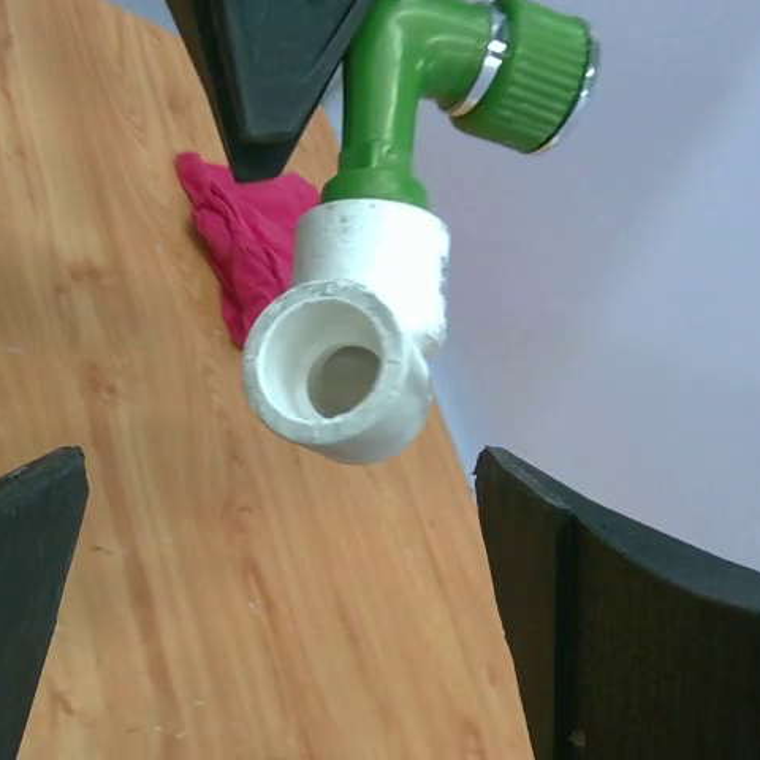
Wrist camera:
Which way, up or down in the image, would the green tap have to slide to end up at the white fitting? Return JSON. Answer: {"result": "down"}
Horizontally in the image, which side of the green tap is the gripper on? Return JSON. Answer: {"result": "left"}
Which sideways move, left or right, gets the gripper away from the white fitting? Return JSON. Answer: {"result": "left"}
